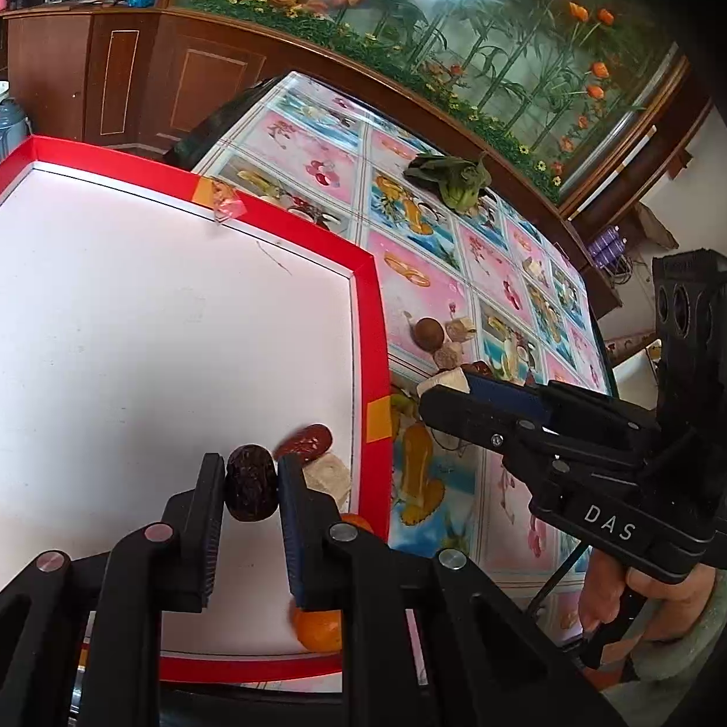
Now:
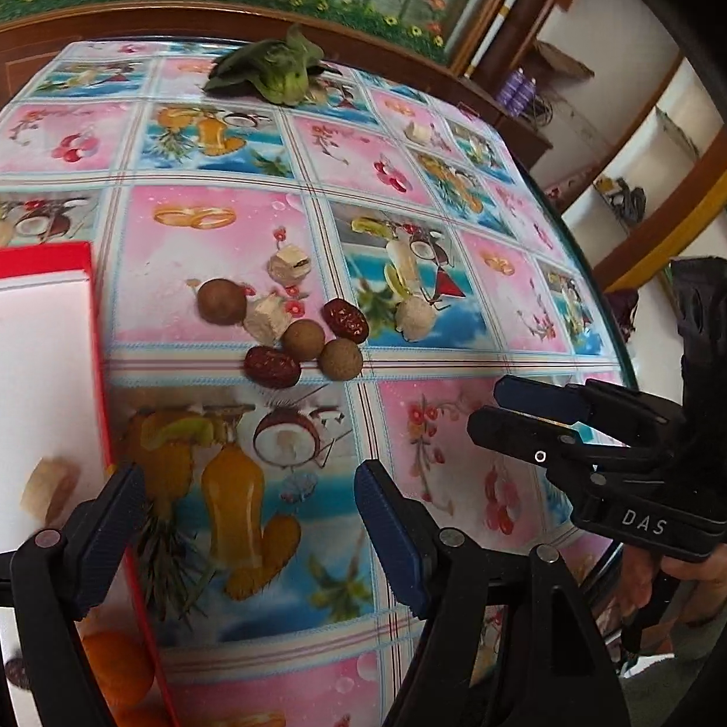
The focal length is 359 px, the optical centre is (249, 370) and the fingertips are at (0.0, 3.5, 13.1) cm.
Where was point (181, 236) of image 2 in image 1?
[400, 280]
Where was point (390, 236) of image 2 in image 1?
[507, 336]
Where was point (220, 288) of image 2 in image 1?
[434, 325]
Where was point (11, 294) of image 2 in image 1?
[294, 258]
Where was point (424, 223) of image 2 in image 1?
[526, 335]
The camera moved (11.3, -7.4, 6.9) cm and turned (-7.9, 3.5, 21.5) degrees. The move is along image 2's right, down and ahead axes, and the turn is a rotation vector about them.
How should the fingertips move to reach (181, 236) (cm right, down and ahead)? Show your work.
Same point in image 1: (400, 280)
Lens distortion: too large to triangulate
Depth ≈ 21.0 cm
Right of the camera ≈ -4.2 cm
Down from the camera ≈ -8.3 cm
Offset = (right, down, depth) - fingertips = (-4.2, -8.3, 21.0) - (0.0, 3.5, 13.1) = (-4.2, -11.8, 7.9) cm
Between the fingers? no
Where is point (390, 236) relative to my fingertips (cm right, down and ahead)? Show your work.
Same point in image 1: (507, 336)
Lens distortion: too large to triangulate
Depth ≈ 25.2 cm
Right of the camera ≈ 11.1 cm
Down from the camera ≈ -10.5 cm
Offset = (right, down, depth) - fingertips = (11.1, -10.5, 25.2) - (0.0, 3.5, 13.1) = (11.1, -14.0, 12.1) cm
Between the fingers? no
